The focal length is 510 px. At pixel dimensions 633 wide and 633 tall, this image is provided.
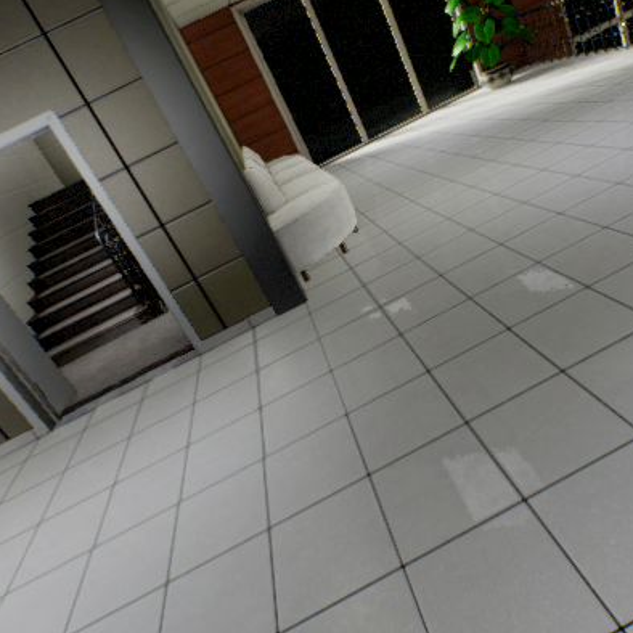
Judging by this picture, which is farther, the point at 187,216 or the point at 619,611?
the point at 187,216

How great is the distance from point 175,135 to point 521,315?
276 cm

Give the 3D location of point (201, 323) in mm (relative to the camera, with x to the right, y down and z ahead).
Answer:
(-950, 38, 4420)

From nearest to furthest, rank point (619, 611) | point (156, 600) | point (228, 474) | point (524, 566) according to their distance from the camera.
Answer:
point (619, 611) → point (524, 566) → point (156, 600) → point (228, 474)

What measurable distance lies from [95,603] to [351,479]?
1.29m

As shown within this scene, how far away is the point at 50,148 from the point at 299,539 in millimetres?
9377

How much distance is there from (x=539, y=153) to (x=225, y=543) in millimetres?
4564

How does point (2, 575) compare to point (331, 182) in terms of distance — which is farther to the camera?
point (331, 182)

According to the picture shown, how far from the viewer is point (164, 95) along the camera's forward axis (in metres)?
3.69

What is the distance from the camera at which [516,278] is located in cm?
317

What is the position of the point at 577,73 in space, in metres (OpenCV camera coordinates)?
(3.97, -3.70, 7.28)

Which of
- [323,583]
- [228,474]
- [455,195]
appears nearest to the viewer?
[323,583]

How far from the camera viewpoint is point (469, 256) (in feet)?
12.3

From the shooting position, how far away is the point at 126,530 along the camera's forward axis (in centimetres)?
288

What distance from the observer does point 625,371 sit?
214 centimetres

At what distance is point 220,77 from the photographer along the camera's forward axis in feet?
30.4

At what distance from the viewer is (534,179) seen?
445 centimetres

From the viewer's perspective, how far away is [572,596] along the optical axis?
155 cm

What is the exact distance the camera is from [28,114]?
3657 mm

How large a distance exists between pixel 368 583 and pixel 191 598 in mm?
808

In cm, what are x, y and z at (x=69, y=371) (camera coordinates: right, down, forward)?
(-265, 57, 583)

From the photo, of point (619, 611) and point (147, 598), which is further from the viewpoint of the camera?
point (147, 598)

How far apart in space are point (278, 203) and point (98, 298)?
2824 mm
